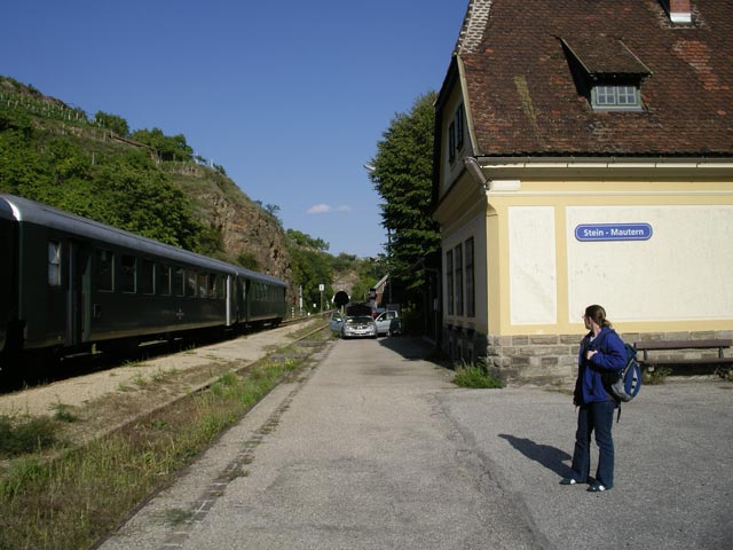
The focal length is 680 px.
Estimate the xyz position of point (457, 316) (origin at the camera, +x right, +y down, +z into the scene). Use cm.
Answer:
(226, 104, 1695)

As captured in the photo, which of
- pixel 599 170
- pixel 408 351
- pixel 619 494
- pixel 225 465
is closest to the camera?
pixel 619 494

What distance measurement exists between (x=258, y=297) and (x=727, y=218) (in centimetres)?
2523

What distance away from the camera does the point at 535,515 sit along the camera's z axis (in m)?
4.83

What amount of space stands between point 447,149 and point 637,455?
12.1 m

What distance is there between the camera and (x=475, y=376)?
485 inches

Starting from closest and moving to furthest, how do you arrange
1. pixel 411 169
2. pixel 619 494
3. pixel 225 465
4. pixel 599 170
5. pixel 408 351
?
pixel 619 494
pixel 225 465
pixel 599 170
pixel 408 351
pixel 411 169

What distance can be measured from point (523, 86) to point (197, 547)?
11874mm

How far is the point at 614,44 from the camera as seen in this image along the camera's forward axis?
48.0ft

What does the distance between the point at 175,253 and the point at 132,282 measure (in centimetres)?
419

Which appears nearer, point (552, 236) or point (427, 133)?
point (552, 236)

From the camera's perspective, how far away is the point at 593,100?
44.6 ft

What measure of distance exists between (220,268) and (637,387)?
21821 mm

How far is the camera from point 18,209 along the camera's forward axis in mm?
10617

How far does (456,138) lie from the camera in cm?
1580

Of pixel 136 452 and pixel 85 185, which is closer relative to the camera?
pixel 136 452

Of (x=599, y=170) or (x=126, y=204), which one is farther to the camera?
(x=126, y=204)

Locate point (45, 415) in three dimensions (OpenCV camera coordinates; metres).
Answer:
(-4.00, 1.75, 8.50)

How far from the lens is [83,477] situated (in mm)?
5781

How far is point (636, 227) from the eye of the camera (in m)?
12.7

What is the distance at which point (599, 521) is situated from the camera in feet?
15.3

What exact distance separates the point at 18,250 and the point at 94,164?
68.1 metres

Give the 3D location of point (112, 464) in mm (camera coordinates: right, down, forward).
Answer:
(-2364, 1767, 6355)
